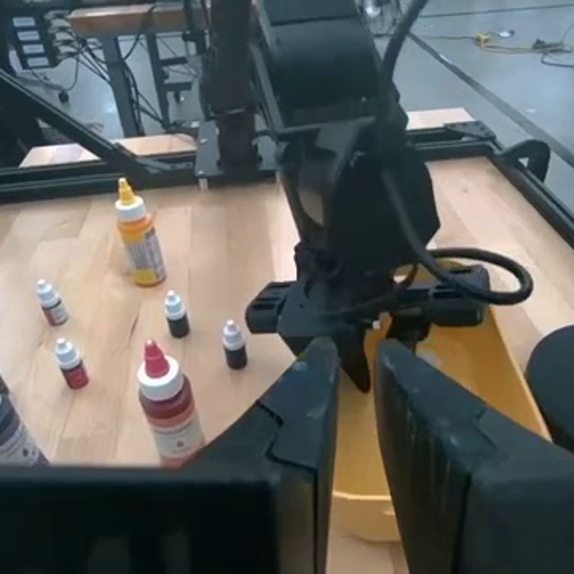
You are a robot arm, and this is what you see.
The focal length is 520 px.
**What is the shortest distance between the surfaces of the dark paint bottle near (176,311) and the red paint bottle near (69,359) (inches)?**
3.2

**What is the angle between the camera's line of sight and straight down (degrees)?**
51

